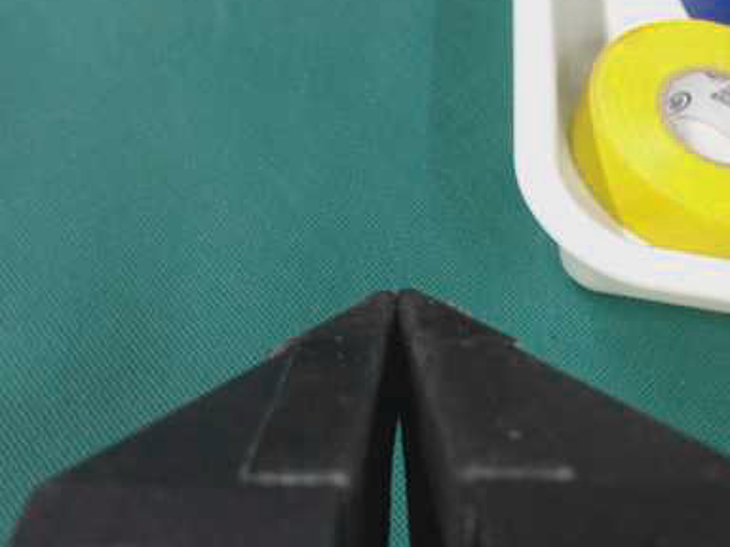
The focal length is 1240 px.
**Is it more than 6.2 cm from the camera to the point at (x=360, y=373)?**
yes

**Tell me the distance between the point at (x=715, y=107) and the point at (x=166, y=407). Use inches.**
6.1 in

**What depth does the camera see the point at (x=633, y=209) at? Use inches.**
11.6 in

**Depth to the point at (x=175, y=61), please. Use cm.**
32.1 cm

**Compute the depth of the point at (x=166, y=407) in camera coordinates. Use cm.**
26.4 cm

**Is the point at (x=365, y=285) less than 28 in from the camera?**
yes

